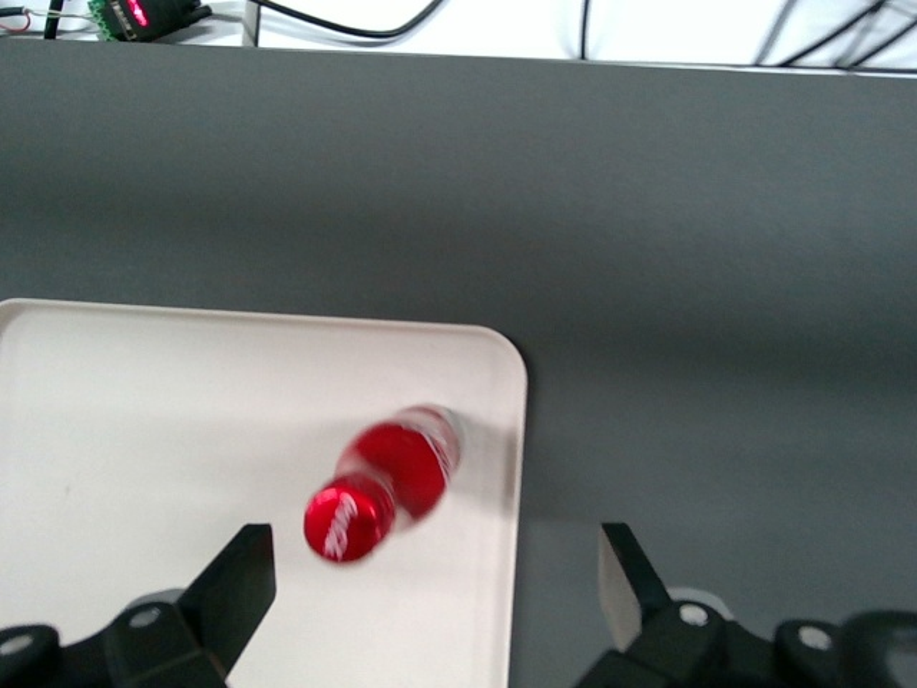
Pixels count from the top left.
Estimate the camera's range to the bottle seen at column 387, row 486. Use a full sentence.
Measured from the camera, the bottle seen at column 387, row 486 is 226 mm away.
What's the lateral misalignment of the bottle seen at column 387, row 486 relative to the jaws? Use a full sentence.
The lateral offset of the bottle seen at column 387, row 486 from the gripper fingertips is 22 mm to the left.
